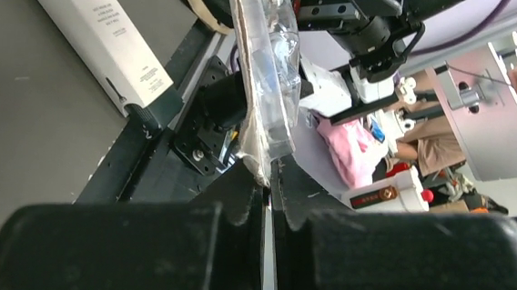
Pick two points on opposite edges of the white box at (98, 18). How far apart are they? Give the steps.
Physical size ≈ 6.2 cm
Edge pixels: (69, 41), (119, 4)
Apparent size = √((119 - 69)² + (41 - 4)²) = 62 px
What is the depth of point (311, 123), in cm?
80.6
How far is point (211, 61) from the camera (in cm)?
52.6
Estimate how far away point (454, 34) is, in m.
0.704
